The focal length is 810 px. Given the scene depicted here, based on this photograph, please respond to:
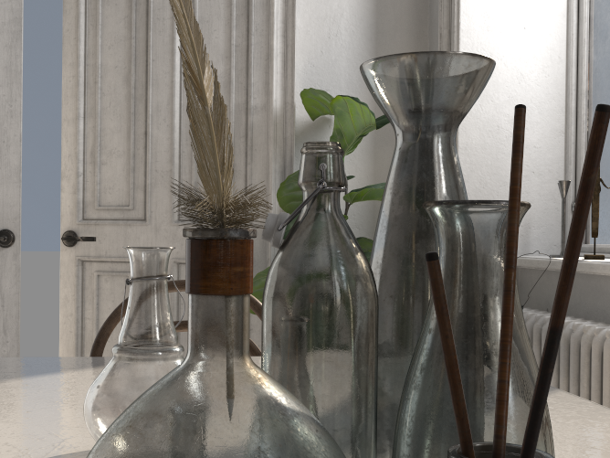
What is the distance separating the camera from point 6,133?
340 cm

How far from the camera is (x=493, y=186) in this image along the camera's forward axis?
3379 millimetres

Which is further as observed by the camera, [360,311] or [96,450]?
[360,311]

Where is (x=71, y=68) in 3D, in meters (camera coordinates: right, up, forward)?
(-1.12, 0.77, 3.81)

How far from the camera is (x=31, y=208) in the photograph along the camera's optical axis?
4300 centimetres

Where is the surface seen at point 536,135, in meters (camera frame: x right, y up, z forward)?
(0.95, 0.38, 3.41)

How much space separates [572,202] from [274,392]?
3.20 meters

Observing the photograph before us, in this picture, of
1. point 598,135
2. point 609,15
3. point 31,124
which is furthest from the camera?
point 31,124

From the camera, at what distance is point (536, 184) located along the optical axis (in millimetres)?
3414

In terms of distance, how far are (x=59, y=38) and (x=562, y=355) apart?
139 feet

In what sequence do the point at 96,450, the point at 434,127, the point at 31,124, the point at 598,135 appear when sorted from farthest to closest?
the point at 31,124, the point at 434,127, the point at 96,450, the point at 598,135

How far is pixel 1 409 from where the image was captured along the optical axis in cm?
104

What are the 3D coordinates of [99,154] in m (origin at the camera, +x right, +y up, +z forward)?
(-0.98, 0.36, 3.79)

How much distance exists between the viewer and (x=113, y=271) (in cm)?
377

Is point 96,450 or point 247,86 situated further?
point 247,86

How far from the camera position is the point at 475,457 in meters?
0.28

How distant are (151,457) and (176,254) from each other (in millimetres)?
3360

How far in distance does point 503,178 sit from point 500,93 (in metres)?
0.35

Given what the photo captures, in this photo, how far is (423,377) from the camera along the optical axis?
482mm

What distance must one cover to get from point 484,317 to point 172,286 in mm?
1240

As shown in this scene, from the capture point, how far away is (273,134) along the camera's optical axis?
3571mm

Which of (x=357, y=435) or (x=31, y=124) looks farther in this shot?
(x=31, y=124)

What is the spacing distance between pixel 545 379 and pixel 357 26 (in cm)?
354
